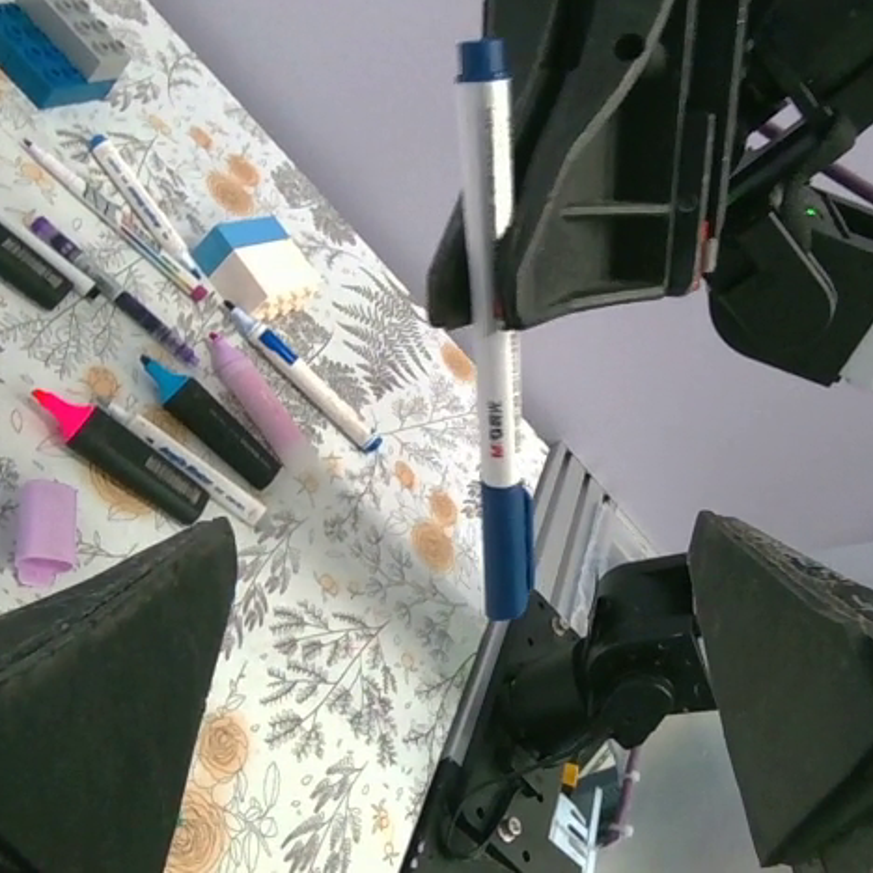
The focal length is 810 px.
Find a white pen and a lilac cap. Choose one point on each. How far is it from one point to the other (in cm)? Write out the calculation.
White pen: at (280, 355), depth: about 53.0 cm
Lilac cap: at (43, 528), depth: about 34.1 cm
Offset in the image plane: about 10.8 cm
Depth offset = 53.0 - 34.1 = 18.9 cm
Straight-line distance = sqrt(offset in the image plane^2 + depth offset^2) = sqrt(10.8^2 + 18.9^2) = 21.8 cm
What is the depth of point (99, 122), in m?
0.536
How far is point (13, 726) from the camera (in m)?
0.077
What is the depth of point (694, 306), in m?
0.702
